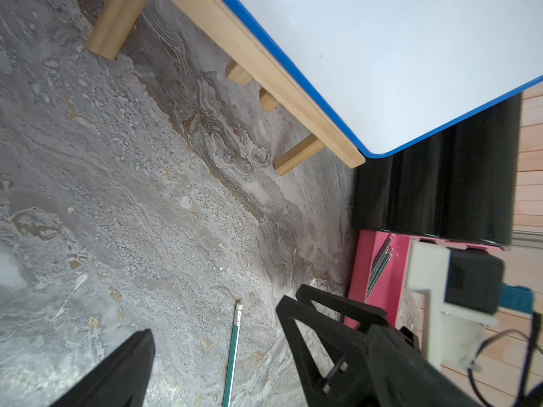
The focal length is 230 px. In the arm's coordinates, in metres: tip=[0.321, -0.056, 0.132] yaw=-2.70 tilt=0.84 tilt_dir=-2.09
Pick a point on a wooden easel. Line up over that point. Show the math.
Wooden easel: pixel (268, 71)
Going straight down, the gripper lands at: (161, 271)
Gap right in the image ~ 0.032 m
Gap up in the image ~ 0.124 m
Image right, in the arm's axes = (cos(yaw), sin(yaw)) = (cos(-2.70), sin(-2.70)) = (-0.904, -0.427)
Image up, in the arm's axes = (-sin(yaw), cos(yaw)) = (0.427, -0.904)
Move = gap right * image right + gap up * image up = 0.032 * (-0.904, -0.427) + 0.124 * (0.427, -0.904) = (0.024, -0.126) m
Target = tip + move = (0.321, -0.056) + (0.024, -0.126) = (0.345, -0.182) m
Distance to move = sqrt(0.024**2 + (-0.126)**2) = 0.128 m
Lined up before moving (within 0.02 m)? 0.128 >= 0.02, so no
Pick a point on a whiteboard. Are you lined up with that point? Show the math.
Whiteboard: pixel (399, 64)
Going straight down, the gripper lands at: (161, 271)
Gap right in the image ~ 0.095 m
Gap up in the image ~ 0.131 m
Image right, in the arm's axes = (cos(yaw), sin(yaw)) = (cos(-2.70), sin(-2.70)) = (-0.904, -0.427)
Image up, in the arm's axes = (-sin(yaw), cos(yaw)) = (0.427, -0.904)
Move = gap right * image right + gap up * image up = 0.095 * (-0.904, -0.427) + 0.131 * (0.427, -0.904) = (-0.030, -0.159) m
Target = tip + move = (0.321, -0.056) + (-0.030, -0.159) = (0.291, -0.215) m
Distance to move = sqrt((-0.030)**2 + (-0.159)**2) = 0.162 m
Lined up (within 0.02 m)? 0.162 >= 0.02, so no
